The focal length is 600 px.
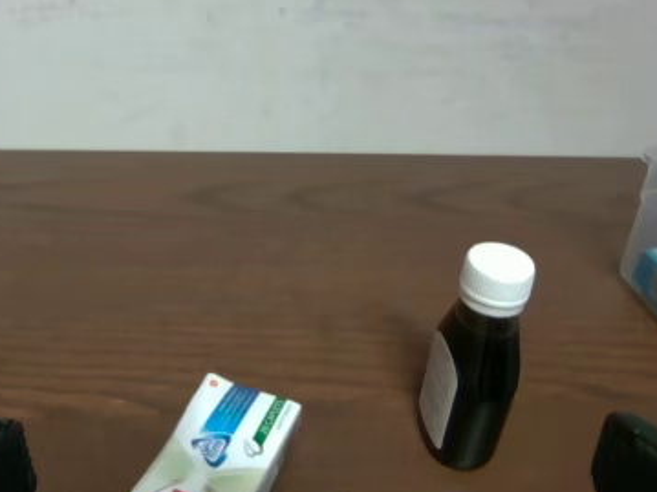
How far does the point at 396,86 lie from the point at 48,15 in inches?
13.20

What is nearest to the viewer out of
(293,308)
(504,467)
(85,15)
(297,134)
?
(504,467)

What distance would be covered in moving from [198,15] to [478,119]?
299 mm

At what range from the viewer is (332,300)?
0.413 meters

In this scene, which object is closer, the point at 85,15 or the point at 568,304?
the point at 568,304

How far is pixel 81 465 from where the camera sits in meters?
0.285

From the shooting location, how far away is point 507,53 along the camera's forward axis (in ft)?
1.933

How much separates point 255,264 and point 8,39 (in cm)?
33.2

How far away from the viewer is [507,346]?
0.878ft

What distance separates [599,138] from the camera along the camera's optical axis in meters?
0.648

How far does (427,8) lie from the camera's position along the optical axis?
0.558m

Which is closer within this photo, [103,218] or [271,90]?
[103,218]

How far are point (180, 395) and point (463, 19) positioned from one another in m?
0.436

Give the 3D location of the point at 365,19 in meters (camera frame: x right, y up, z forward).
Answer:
(0.034, 0.213, 0.557)

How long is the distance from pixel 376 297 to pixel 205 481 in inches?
7.94

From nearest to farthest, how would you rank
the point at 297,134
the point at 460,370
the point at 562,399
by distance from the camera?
the point at 460,370 < the point at 562,399 < the point at 297,134

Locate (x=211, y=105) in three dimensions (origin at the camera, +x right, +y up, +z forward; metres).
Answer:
(-0.118, 0.141, 0.587)

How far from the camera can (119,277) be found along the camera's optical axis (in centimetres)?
42.0

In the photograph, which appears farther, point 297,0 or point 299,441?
point 297,0

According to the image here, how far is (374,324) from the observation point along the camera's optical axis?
39.3 cm

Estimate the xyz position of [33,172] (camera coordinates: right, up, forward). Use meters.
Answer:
(-0.281, 0.070, 0.551)

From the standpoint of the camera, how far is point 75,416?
1.019 feet

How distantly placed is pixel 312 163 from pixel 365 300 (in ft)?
0.748
